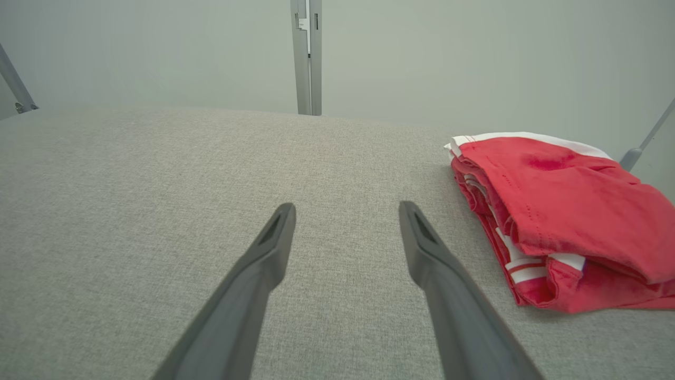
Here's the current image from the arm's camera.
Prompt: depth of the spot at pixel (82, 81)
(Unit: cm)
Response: 81.4 cm

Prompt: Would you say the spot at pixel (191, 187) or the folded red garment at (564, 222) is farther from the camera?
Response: the spot at pixel (191, 187)

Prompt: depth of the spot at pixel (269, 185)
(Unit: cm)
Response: 27.3 cm

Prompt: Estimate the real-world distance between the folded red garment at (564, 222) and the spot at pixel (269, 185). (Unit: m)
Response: 0.247 m

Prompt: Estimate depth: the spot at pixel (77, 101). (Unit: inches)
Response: 33.6 in

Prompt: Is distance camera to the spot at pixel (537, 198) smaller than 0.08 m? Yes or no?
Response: no

